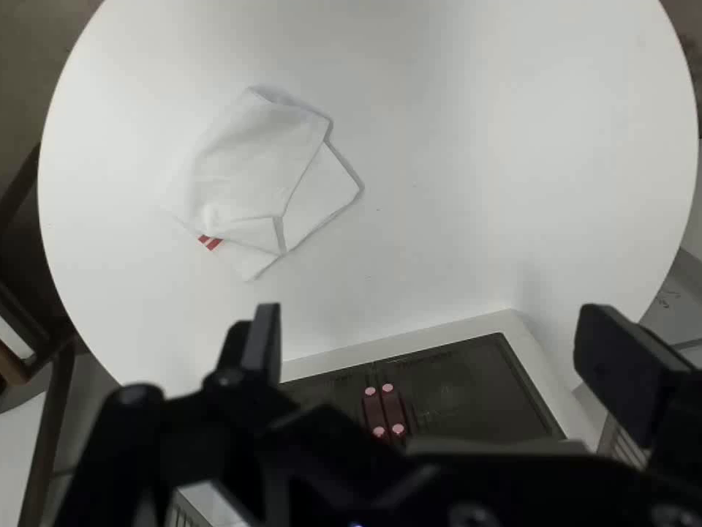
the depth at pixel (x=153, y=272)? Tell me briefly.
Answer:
0.803 metres, roughly.
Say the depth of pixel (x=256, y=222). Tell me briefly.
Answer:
Close to 0.763 metres.
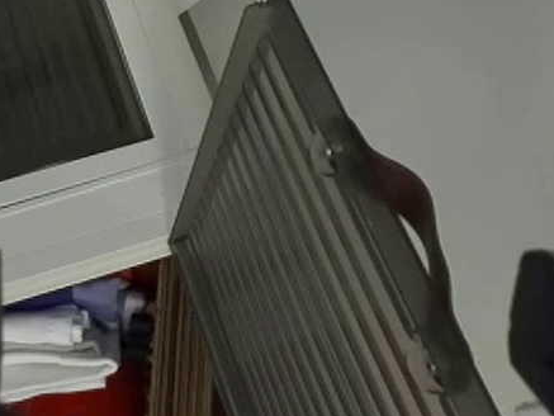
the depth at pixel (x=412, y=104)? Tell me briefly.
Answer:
0.955 metres, roughly.
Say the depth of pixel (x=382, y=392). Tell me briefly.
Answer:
Close to 0.317 metres.
